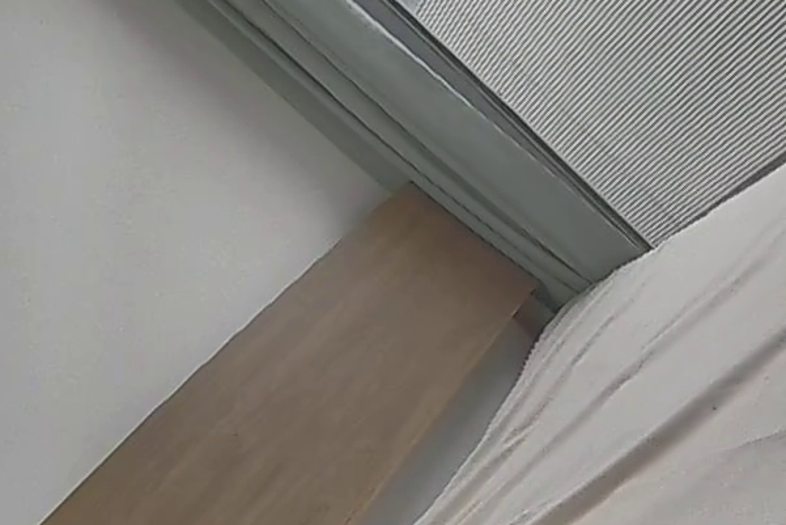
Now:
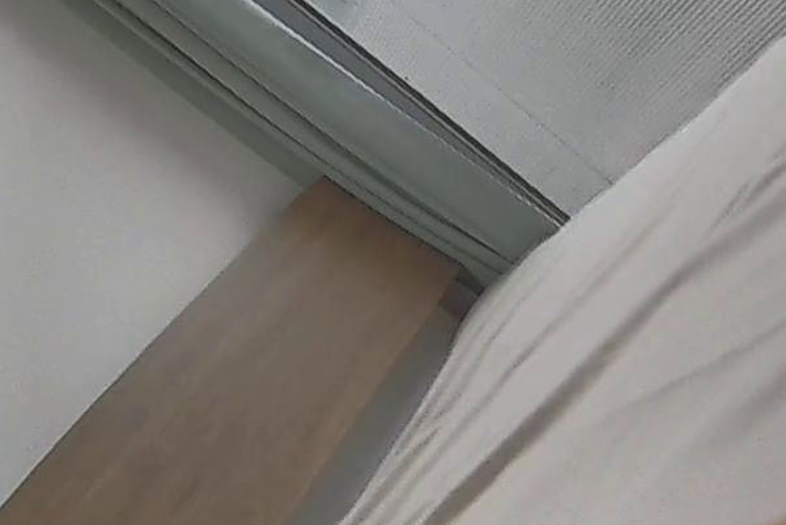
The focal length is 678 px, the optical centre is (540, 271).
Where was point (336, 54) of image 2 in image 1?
[433, 64]
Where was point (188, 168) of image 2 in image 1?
[278, 162]
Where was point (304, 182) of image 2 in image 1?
[391, 186]
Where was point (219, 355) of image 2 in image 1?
[303, 350]
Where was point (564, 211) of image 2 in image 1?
[643, 236]
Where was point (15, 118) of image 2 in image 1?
[109, 99]
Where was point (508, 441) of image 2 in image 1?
[618, 463]
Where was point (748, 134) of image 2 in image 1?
out of view
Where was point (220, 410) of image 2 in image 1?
[302, 404]
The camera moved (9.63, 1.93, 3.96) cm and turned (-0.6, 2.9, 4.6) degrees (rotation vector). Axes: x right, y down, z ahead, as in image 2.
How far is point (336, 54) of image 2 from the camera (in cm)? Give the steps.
In image 1: (433, 64)
Lens distortion: too large to triangulate
Estimated depth ≈ 142.5 cm
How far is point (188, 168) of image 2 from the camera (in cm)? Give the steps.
In image 1: (278, 162)
Lens distortion: too large to triangulate
Estimated depth ≈ 143.4 cm
